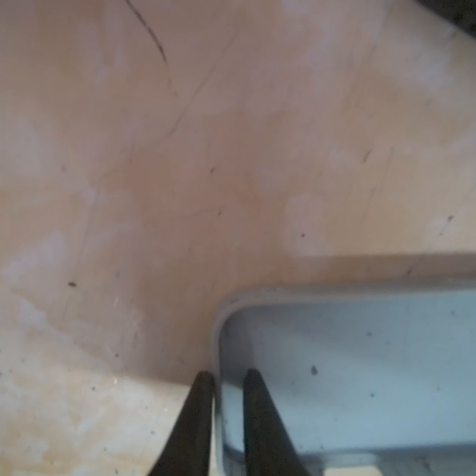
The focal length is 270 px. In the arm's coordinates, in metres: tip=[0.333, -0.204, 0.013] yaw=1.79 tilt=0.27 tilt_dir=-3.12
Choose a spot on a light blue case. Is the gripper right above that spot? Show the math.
Light blue case: pixel (418, 371)
Going straight down, the gripper lands at: (224, 383)
Offset right in the picture ≈ 0.072 m
Offset up in the picture ≈ 0.002 m
Picture right, in the arm's axes = (cos(yaw), sin(yaw)) = (cos(1.79), sin(1.79)) = (-0.217, 0.976)
Picture up, in the arm's axes = (-sin(yaw), cos(yaw)) = (-0.976, -0.217)
Move = offset right × picture right + offset up × picture up = 0.072 × (-0.217, 0.976) + 0.002 × (-0.976, -0.217) = (-0.018, 0.070) m
New position = tip + move = (0.333, -0.204) + (-0.018, 0.070) = (0.315, -0.134) m
Length of the move = √((-0.018)² + 0.070²) = 0.072 m
Lined up (within 0.02 m)? 0.072 ≥ 0.02, so no
